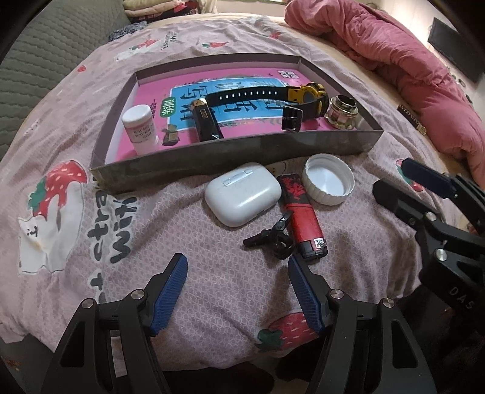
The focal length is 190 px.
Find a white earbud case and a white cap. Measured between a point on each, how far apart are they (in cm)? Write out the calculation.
White earbud case: at (246, 190), depth ≈ 14.4 cm
White cap: at (327, 178), depth ≈ 16.5 cm
Difference across the image ≈ 8.1 cm
Depth difference = 16.5 - 14.4 = 2.1 cm
Total distance = √(difference across the image² + depth difference²) = √(8.1² + 2.1²) = 8.4 cm
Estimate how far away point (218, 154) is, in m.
0.143
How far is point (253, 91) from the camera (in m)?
0.197
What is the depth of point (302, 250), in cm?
12.5
